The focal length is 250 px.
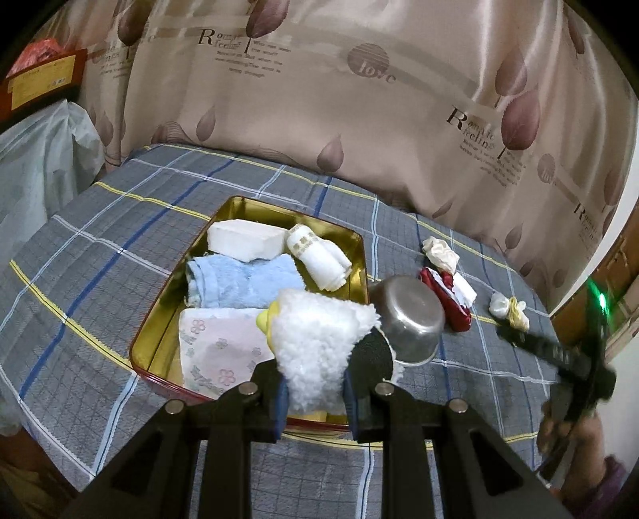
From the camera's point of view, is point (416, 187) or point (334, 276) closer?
point (334, 276)

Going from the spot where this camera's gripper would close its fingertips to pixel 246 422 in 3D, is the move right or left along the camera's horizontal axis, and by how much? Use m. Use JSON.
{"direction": "left", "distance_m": 0.021}

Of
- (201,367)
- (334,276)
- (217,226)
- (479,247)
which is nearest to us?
(201,367)

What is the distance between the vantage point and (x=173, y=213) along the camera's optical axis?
297mm

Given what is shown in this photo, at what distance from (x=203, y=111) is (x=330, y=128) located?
0.926 ft

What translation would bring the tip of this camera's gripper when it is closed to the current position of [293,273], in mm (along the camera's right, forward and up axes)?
(-21, 113, 36)

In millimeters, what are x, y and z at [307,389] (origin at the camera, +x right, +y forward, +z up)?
(-3, 94, -47)

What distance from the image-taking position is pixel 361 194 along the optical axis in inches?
18.83

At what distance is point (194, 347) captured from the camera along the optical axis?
0.17 m

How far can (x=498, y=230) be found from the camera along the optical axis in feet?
1.66

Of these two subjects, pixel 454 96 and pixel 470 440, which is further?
pixel 454 96

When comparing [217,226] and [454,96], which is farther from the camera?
[454,96]

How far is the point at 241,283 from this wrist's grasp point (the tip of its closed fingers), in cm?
11.2

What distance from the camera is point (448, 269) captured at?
0.37 metres

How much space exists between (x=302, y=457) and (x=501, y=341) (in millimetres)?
379

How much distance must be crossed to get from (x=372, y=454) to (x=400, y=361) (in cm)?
11.1

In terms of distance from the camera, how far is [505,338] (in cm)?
33.5

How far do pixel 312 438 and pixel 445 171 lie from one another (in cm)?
51.9

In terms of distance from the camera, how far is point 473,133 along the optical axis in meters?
0.34

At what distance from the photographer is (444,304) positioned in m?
0.29

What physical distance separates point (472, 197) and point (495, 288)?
21.4cm

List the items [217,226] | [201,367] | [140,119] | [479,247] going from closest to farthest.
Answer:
[201,367] < [217,226] < [140,119] < [479,247]

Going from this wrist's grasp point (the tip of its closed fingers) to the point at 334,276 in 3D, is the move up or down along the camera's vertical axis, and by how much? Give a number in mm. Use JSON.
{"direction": "up", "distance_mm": 33}

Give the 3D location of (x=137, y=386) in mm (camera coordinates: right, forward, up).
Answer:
(-145, 147, -91)

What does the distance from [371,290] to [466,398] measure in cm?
18.7

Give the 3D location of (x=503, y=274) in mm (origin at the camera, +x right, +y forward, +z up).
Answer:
(481, 491, 2)

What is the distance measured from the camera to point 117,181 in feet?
1.01
